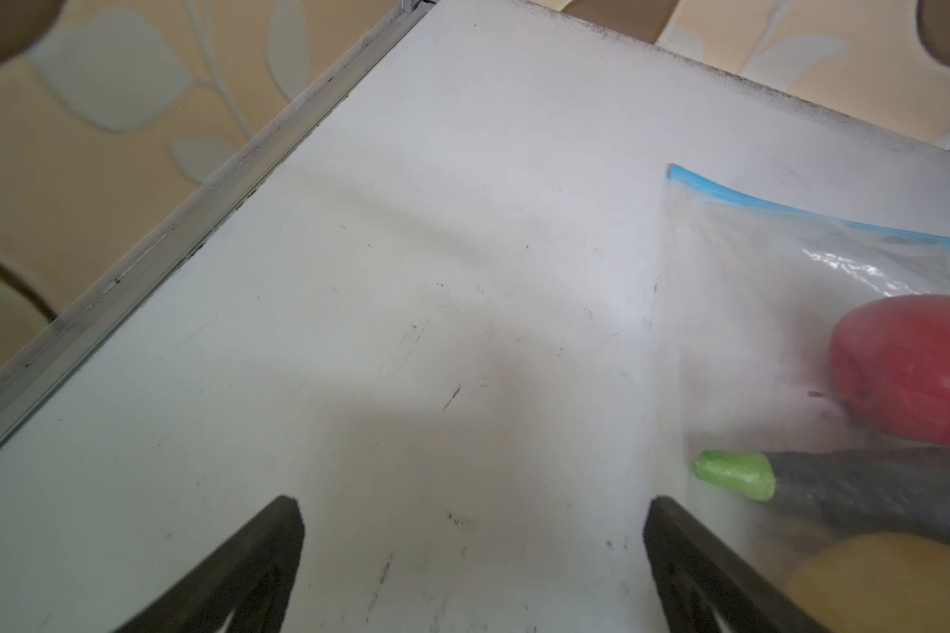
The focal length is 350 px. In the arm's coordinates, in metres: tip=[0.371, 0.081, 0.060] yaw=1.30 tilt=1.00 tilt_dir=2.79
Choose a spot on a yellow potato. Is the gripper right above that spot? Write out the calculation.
Yellow potato: pixel (889, 583)
Spot straight below the gripper: (455, 525)
Offset right in the image: about 0.142 m
Offset up in the image: about -0.018 m
Image right, in the arm's axes = (cos(yaw), sin(yaw)) = (cos(1.30), sin(1.30)) = (0.267, 0.964)
Image up, in the arm's axes = (-sin(yaw), cos(yaw)) = (-0.964, 0.267)
Move = offset right * image right + offset up * image up = 0.142 * (0.267, 0.964) + (-0.018) * (-0.964, 0.267) = (0.055, 0.132) m
New position = tip + move = (0.371, 0.081) + (0.055, 0.132) = (0.426, 0.213) m
Distance to move = sqrt(0.055^2 + 0.132^2) = 0.143 m
Lined up (within 0.02 m)? 0.143 >= 0.02, so no
